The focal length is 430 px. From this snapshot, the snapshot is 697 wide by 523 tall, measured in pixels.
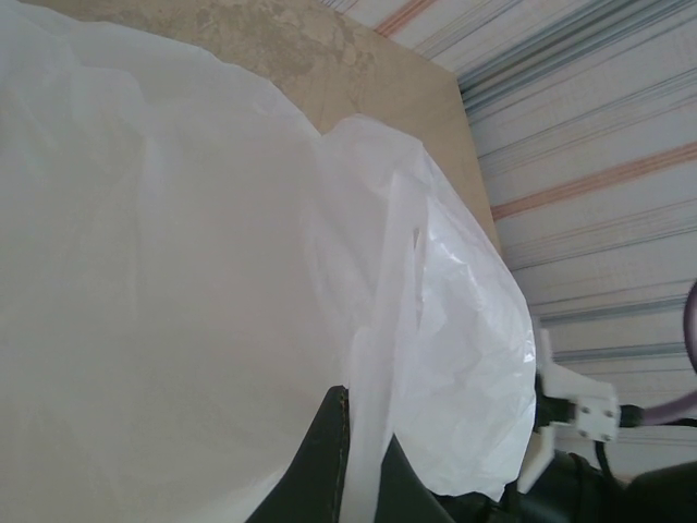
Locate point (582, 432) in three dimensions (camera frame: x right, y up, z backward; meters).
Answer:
(0.106, -0.077, -0.187)

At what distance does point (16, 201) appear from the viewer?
25.5 centimetres

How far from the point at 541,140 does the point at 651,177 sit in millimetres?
188

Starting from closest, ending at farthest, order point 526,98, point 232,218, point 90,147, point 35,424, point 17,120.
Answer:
1. point 35,424
2. point 17,120
3. point 90,147
4. point 232,218
5. point 526,98

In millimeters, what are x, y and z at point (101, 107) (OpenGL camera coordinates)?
(-175, 109, -304)

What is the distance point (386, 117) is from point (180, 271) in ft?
1.271

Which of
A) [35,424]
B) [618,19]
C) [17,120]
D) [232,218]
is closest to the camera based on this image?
[35,424]

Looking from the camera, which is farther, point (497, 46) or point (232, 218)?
point (497, 46)

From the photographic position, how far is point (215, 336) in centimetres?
33.0

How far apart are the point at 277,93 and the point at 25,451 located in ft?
1.187

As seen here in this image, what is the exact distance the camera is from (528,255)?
81.1cm

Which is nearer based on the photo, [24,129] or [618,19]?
[24,129]

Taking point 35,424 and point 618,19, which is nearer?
point 35,424

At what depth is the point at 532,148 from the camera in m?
0.792

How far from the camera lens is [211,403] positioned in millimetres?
315

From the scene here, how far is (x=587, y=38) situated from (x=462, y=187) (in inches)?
12.97

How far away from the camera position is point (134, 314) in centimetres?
29.4

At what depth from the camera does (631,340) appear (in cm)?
71.2

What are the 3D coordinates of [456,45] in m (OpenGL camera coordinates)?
(0.192, 0.362, -0.716)

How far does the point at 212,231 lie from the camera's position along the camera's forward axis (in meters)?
0.351

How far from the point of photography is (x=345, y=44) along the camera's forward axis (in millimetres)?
564

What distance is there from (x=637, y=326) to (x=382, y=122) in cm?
54.4

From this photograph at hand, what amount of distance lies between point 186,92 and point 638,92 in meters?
0.696
